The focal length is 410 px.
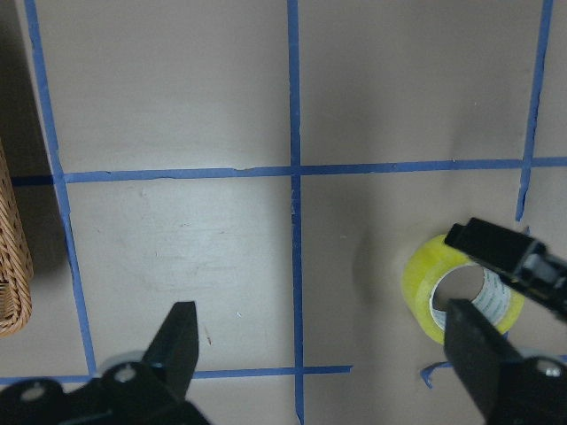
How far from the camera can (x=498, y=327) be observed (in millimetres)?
453

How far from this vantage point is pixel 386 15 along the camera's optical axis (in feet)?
1.268

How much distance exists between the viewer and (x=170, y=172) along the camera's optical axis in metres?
0.419

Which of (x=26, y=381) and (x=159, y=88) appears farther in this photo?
(x=26, y=381)

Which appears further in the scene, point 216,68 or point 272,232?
point 272,232

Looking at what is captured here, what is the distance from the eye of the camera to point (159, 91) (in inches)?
15.68

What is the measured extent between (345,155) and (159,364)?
0.340m

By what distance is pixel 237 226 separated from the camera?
43.8cm

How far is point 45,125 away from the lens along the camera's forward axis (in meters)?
0.403

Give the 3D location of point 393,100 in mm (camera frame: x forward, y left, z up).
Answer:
(408, -101, 109)

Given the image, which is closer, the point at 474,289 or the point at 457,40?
the point at 457,40

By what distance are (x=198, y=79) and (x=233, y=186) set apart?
0.109 metres

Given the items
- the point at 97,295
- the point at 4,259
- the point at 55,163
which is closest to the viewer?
the point at 4,259

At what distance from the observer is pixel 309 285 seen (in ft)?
1.506

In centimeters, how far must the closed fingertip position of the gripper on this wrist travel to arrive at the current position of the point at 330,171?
27.9

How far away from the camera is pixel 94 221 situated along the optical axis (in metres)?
0.431

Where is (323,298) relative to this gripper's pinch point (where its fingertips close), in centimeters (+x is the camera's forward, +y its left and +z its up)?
(30.5, -2.6, -6.0)

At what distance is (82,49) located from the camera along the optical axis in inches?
15.18

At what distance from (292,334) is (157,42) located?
337 mm

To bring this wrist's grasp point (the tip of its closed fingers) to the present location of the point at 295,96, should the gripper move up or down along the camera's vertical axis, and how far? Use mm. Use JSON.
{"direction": "up", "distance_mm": 151}

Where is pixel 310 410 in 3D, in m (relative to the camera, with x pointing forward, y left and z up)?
(0.504, -0.024, -0.243)

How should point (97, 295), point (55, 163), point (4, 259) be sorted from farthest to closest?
1. point (97, 295)
2. point (55, 163)
3. point (4, 259)

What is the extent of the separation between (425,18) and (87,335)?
48.7 cm

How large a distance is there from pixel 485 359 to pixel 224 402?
0.447 m

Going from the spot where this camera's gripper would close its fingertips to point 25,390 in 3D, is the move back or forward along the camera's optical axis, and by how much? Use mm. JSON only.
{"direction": "back", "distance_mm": 68}

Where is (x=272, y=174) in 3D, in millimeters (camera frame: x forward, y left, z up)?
(424, 19, 37)

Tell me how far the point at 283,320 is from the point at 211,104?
0.814ft
